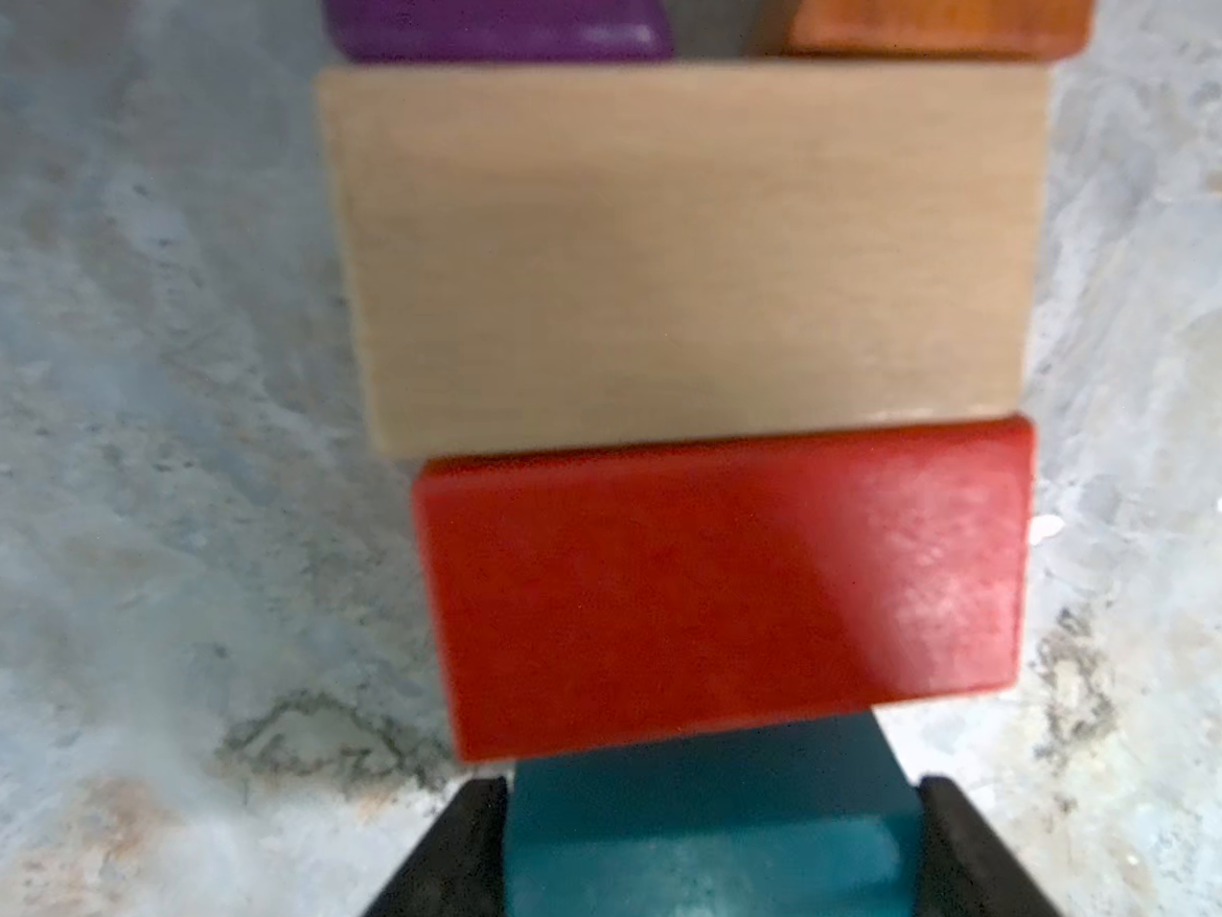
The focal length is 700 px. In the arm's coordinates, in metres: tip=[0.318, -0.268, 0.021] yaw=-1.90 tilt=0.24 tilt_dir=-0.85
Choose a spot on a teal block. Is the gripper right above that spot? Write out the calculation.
Teal block: at (697, 879)
Spot straight below the gripper: (702, 810)
Gap right in the image ≈ -0.002 m
Gap up in the image ≈ 0.007 m (as if seen from straight overhead; perspective puts the point's pixel below the landing spot)
Image right, in the arm's axes = (cos(yaw), sin(yaw)) = (cos(-1.90), sin(-1.90)) = (-0.323, -0.946)
Image up, in the arm's axes = (-sin(yaw), cos(yaw)) = (0.946, -0.323)
Move = gap right × image right + gap up × image up = -0.002 × (-0.323, -0.946) + 0.007 × (0.946, -0.323) = (0.007, 0.000) m
New position = tip + move = (0.318, -0.268) + (0.007, 0.000) = (0.325, -0.268) m
Distance to move = √(0.007² + 0.000²) = 0.007 m
Lined up (within 0.02 m)? 0.007 < 0.02, so yes
